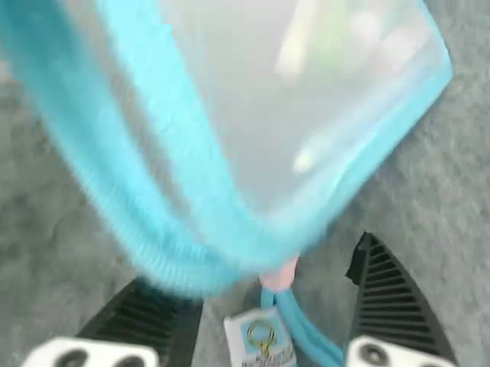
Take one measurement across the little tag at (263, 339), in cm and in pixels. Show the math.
True size ≈ 2.9 cm
Endpoints: (228, 346), (288, 335)
Apparent size = √((288 - 228)² + (346 - 335)²) = 61 px
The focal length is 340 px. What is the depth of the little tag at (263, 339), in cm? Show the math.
Depth = focal length · true size / apparent size = 340 · 2.9 / 61 = 16.2 cm
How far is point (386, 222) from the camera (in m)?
0.188
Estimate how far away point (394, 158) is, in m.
0.198
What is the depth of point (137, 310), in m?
0.089
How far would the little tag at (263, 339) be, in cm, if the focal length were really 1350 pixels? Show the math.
Depth = focal length · true size / apparent size = 1350 · 2.9 / 61 = 64.2 cm
